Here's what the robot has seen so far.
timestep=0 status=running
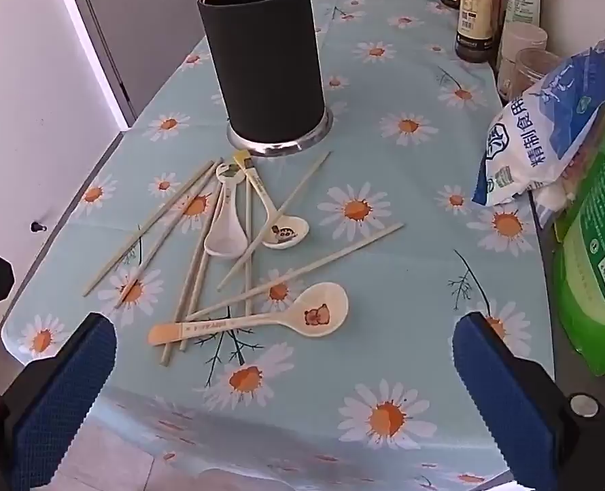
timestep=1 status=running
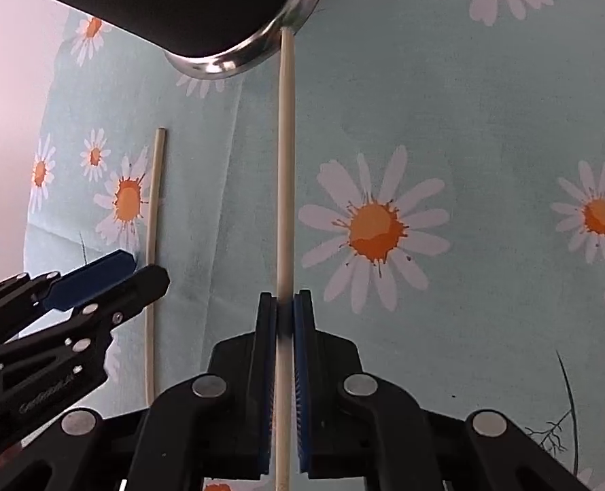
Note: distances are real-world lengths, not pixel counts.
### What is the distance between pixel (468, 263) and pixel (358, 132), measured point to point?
7.2 centimetres

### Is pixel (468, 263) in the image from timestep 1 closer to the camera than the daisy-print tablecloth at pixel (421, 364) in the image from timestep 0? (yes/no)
Yes

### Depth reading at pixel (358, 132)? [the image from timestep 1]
17.3 centimetres

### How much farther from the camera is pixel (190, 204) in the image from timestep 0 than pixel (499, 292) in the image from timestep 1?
25.4 centimetres

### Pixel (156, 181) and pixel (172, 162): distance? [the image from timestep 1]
1.5 centimetres

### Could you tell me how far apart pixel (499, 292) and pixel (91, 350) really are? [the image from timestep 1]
16.0 centimetres

